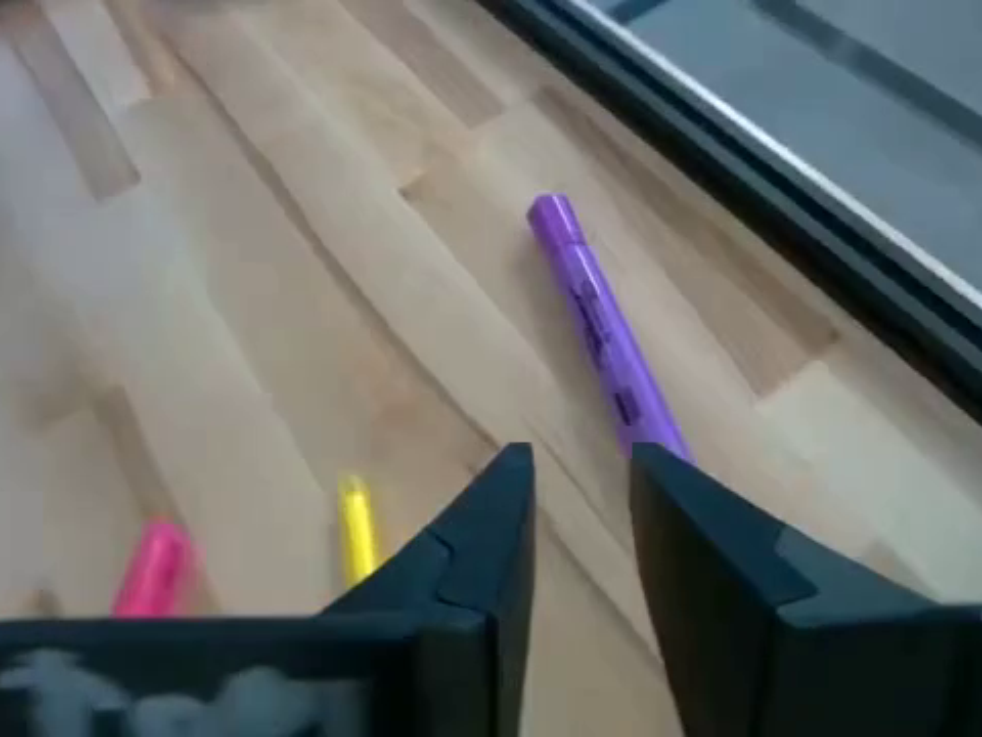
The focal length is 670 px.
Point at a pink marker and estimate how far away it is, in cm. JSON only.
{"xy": [158, 572], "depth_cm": 21.1}
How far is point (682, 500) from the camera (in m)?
0.084
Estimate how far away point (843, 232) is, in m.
0.233
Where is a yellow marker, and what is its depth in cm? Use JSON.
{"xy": [354, 494], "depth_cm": 21.4}
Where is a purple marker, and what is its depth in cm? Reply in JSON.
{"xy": [645, 422], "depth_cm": 20.6}
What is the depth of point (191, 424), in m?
0.239
